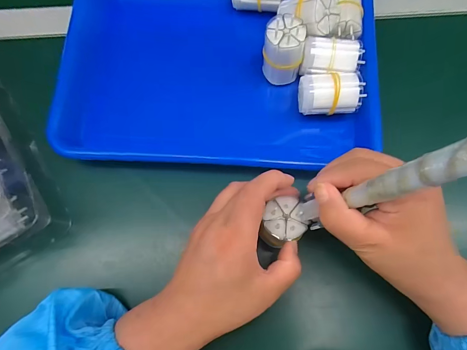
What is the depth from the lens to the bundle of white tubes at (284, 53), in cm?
30.0
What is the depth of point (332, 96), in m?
0.284
